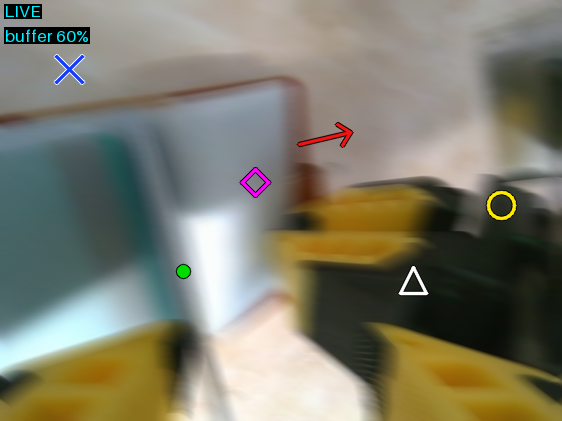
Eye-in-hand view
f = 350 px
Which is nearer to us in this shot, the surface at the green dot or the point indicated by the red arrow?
Measured from the camera, the closer of the surface at the green dot and the point indicated by the red arrow is the surface at the green dot.

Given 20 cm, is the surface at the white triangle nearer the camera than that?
Yes

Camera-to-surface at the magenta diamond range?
The surface at the magenta diamond sits 13.7 cm from the camera.

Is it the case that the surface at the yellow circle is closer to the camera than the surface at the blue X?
No

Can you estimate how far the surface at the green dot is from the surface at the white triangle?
A straight line from the surface at the white triangle to the surface at the green dot would be 7.8 cm long.

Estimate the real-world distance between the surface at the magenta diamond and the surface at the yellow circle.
The 3D distance between the surface at the magenta diamond and the surface at the yellow circle comes to 9.2 cm.

